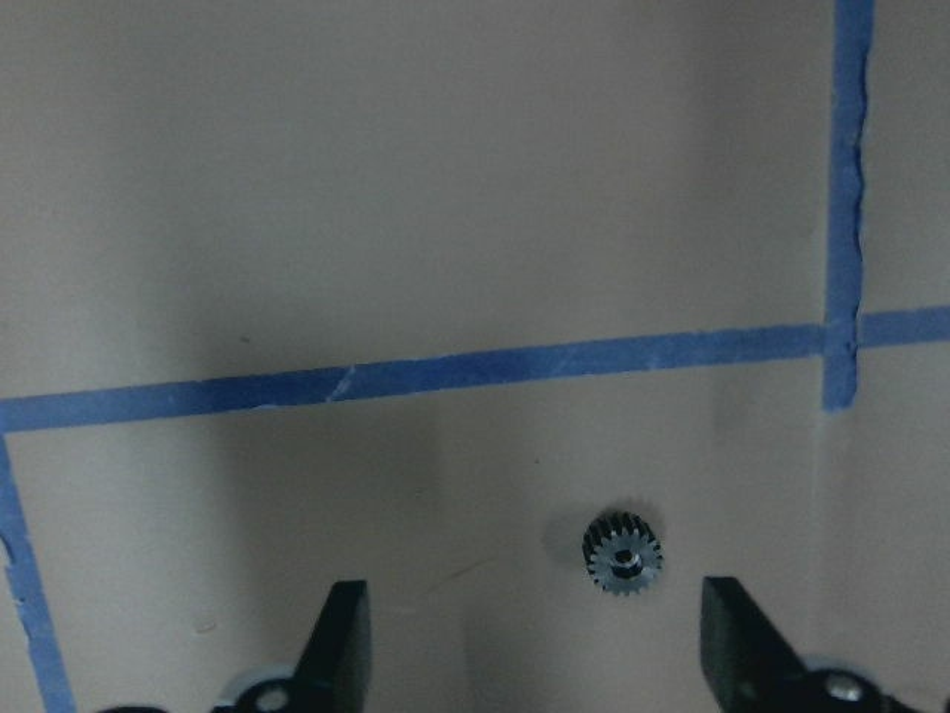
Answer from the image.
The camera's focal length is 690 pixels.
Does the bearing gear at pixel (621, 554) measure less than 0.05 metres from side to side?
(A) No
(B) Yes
(B) Yes

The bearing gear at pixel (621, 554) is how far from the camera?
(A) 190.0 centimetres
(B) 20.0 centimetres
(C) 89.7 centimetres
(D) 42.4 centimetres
(B) 20.0 centimetres

